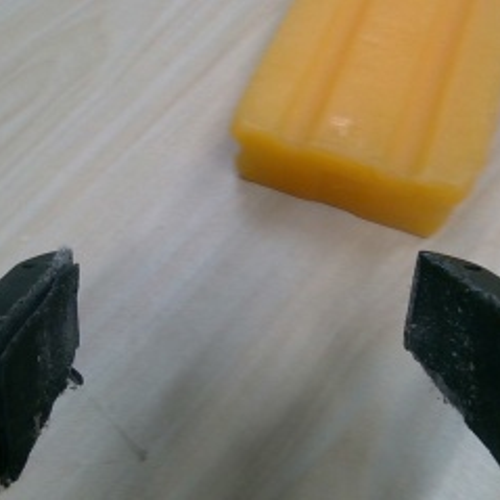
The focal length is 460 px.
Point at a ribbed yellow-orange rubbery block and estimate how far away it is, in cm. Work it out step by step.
Position in the image: (367, 111)
Endpoints: (262, 62), (495, 122)
Apparent size = sqrt((495 - 262)**2 + (122 - 62)**2) = 241 px
Real size ~ 7.0 cm
Depth = focal length * real size / apparent size = 460 * 7.0 / 241 = 13.4 cm
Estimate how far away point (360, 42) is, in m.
0.143
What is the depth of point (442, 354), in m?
0.086
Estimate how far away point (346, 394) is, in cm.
13.2
